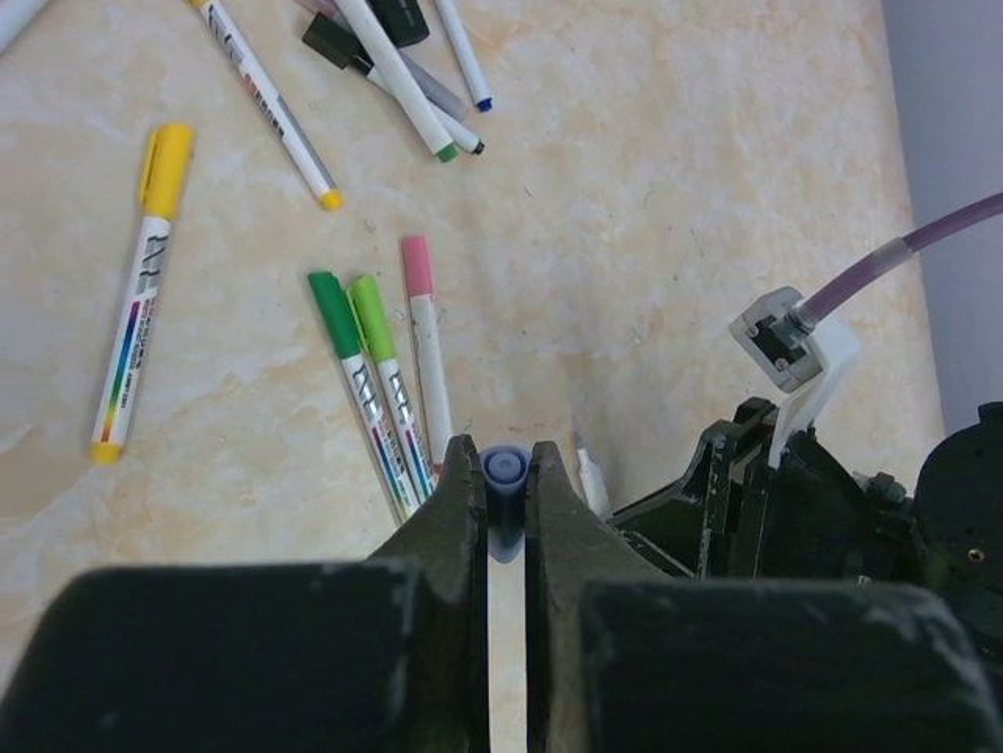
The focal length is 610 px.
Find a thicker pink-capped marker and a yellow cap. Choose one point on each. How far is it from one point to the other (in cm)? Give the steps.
Thicker pink-capped marker: at (412, 247), depth ~ 31.3 cm
Yellow cap: at (168, 149), depth ~ 25.1 cm
Gap across the image ~ 9.6 cm
Depth gap = 31.3 - 25.1 = 6.2 cm
Straight-line distance = sqrt(gap across the image**2 + depth gap**2) = sqrt(9.6**2 + 6.2**2) = 11.4 cm
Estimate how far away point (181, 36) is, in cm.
26.5
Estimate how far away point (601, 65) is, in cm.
40.9
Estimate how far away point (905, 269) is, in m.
0.637
